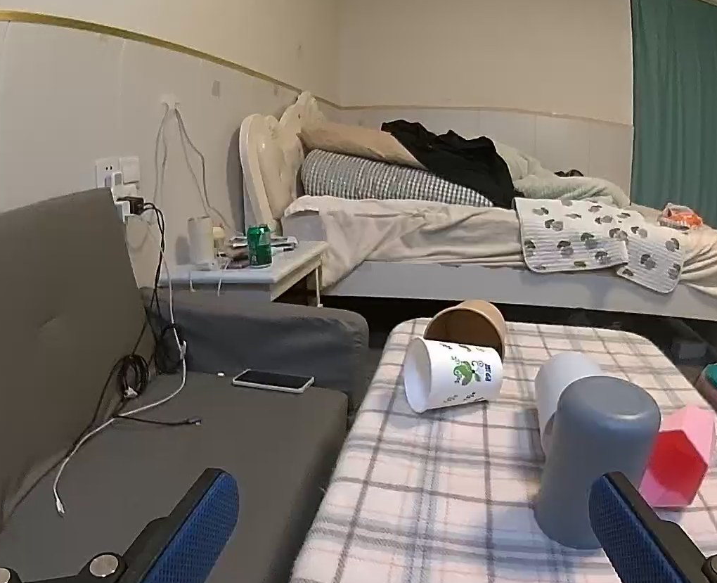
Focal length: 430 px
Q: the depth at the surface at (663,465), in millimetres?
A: 238
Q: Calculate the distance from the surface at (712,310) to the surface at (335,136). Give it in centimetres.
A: 179
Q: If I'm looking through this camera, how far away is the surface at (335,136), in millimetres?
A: 1894
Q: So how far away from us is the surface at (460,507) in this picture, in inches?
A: 11
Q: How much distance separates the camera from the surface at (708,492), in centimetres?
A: 24
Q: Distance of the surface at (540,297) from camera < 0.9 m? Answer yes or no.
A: No
